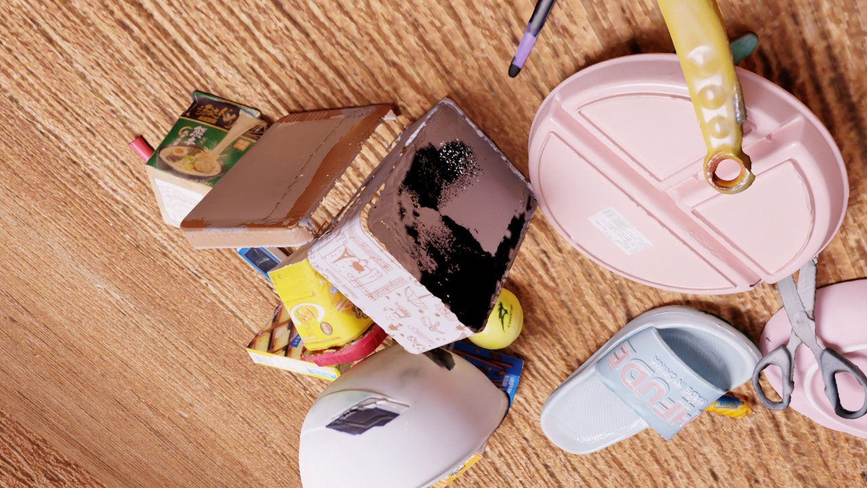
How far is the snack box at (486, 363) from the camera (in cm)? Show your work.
Opposite edges: (446, 345), (510, 404)
Physical span ≈ 10.6 cm
Apparent span = √((510 - 446)² + (404 - 345)²) = 87 px
Focal length ≈ 620 px
Distance = focal length · physical span / apparent span = 620 · 10.6 / 87 = 75.5 cm
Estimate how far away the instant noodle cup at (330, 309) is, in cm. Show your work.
Opposite edges: (277, 264), (357, 360)
Physical span ≈ 14.1 cm
Apparent span = √((357 - 277)² + (360 - 264)²) = 125 px
Distance = focal length · physical span / apparent span = 620 · 14.1 / 125 = 69.9 cm
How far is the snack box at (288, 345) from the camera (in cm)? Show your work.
Opposite edges: (266, 323), (334, 380)
Physical span ≈ 11.5 cm
Apparent span = √((334 - 266)² + (380 - 323)²) = 89 px
Distance = focal length · physical span / apparent span = 620 · 11.5 / 89 = 80.1 cm
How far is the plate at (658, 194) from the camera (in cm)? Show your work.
Opposite edges: (529, 174), (846, 174)
Physical span ≈ 23.9 cm
Apparent span = 846 - 529 = 317 px
Distance = focal length · physical span / apparent span = 620 · 23.9 / 317 = 46.7 cm
